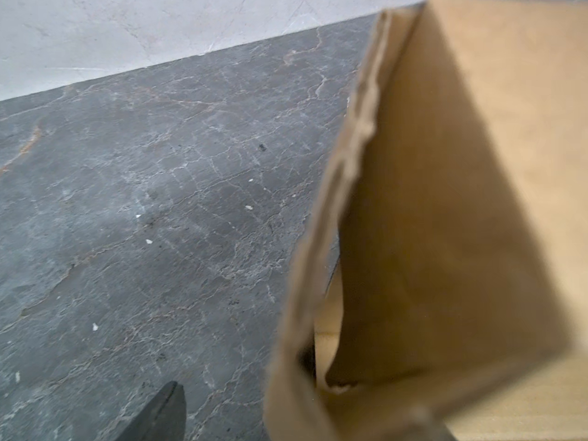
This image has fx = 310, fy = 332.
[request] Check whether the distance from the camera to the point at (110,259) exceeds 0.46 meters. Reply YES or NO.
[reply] NO
